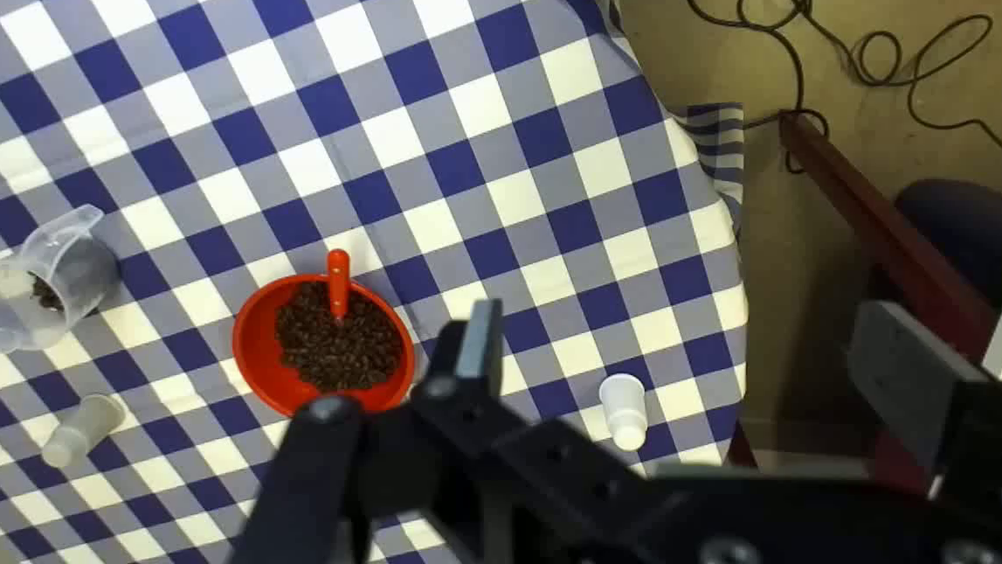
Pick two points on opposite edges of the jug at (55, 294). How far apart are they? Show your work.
Real span ≈ 8.1 cm
Endpoints: (25, 239), (73, 327)
Span in the image = sqrt((73 - 25)^2 + (327 - 239)^2) = 100 px
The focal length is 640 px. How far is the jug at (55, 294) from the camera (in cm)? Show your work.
Depth = focal length * real span / span in the image = 640 * 8.1 / 100 = 51.8 cm
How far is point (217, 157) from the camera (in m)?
0.561
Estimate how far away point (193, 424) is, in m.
0.680
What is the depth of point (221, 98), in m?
0.541
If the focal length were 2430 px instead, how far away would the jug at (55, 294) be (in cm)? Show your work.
Depth = focal length * real span / span in the image = 2430 * 8.1 / 100 = 196.8 cm
